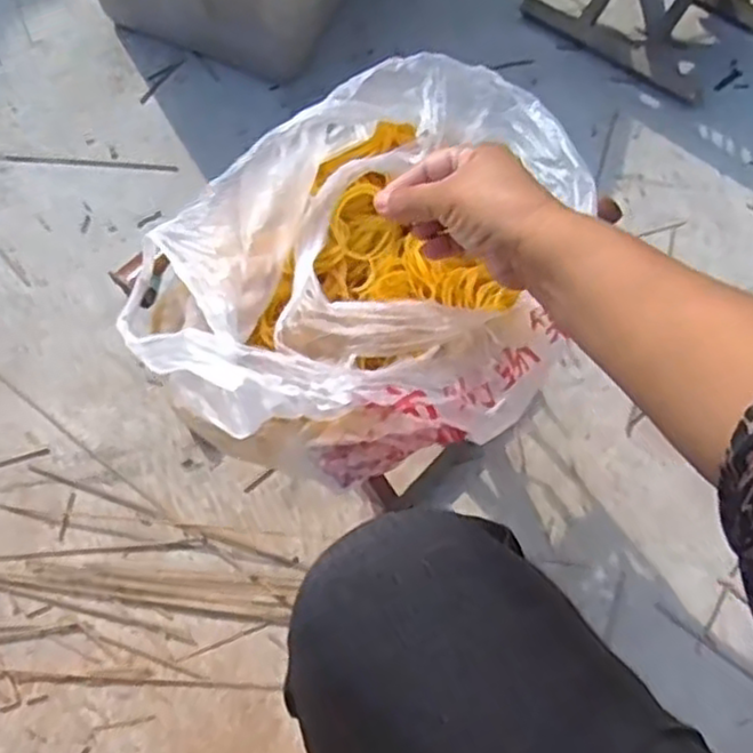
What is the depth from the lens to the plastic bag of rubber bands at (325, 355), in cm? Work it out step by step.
Edges: (191, 431), (562, 125)
Actual span parallel to the image plane ≈ 33.3 cm
Apparent span = sqrt((562 - 191)^2 + (431 - 125)^2) = 481 px
Focal length ≈ 820 px
Distance = focal length * actual span / apparent span = 820 * 33.3 / 481 = 56.8 cm
